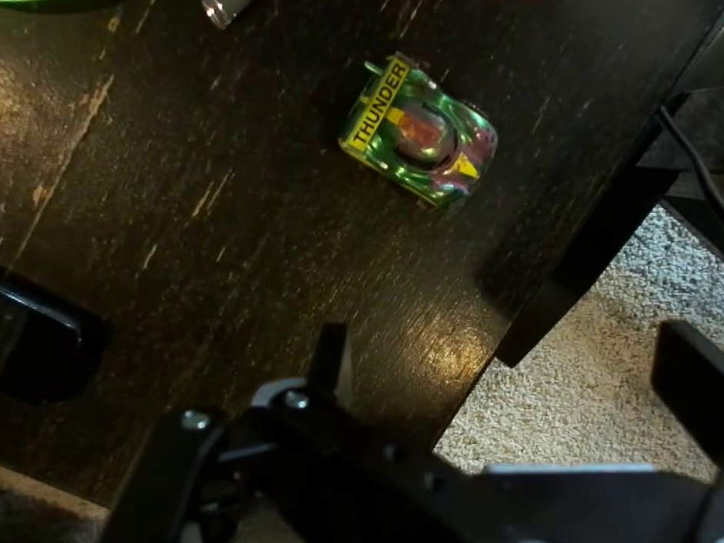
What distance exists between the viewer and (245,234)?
1.069ft

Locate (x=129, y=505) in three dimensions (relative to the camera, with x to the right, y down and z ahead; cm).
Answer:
(-3.5, 3.6, 8.9)

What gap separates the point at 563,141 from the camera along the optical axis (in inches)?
12.86

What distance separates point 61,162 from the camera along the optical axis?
0.313 metres

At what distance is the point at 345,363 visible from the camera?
13.7cm

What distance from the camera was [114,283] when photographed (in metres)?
0.327

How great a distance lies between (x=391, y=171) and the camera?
0.950 feet

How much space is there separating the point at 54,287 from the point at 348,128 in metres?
0.186

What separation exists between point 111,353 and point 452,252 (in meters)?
0.205

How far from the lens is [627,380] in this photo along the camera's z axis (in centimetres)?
81.3

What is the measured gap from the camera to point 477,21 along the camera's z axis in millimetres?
311

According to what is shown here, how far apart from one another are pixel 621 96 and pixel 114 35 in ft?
0.920

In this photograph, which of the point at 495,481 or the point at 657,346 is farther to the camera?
the point at 657,346

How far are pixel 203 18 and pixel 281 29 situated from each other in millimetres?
40

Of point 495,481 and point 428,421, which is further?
point 428,421

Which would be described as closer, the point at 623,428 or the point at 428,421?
the point at 428,421

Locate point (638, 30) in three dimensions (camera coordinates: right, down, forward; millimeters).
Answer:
(159, -139, 317)
